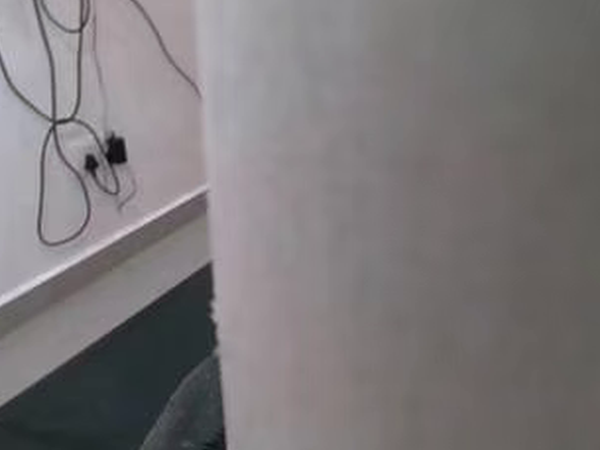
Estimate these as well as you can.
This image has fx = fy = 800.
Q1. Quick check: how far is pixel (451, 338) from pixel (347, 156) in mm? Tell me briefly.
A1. The estimated distance from pixel (347, 156) to pixel (451, 338) is 13 millimeters.

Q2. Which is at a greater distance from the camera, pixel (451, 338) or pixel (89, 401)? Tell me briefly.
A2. Between pixel (451, 338) and pixel (89, 401), the object deeper in the scene is pixel (89, 401).

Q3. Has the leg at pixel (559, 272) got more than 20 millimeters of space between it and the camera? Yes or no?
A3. Yes.

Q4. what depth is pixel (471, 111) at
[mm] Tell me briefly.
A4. Along the camera's viewing axis, pixel (471, 111) is 43 millimeters out.

